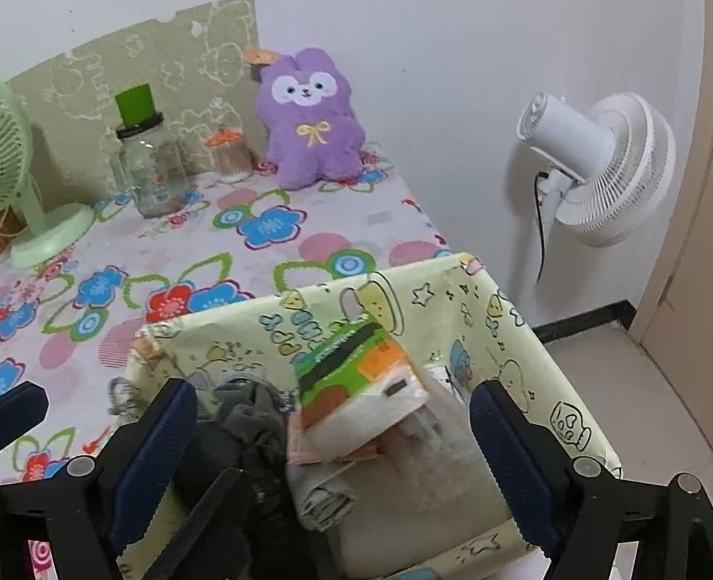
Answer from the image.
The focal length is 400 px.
front-most of pixel (336, 516), pixel (171, 138):
pixel (336, 516)
front-most of pixel (227, 263), pixel (324, 334):
pixel (324, 334)
depth at pixel (388, 211) (meters):
0.458
distance pixel (227, 263) to pixel (420, 393) (meters):
0.305
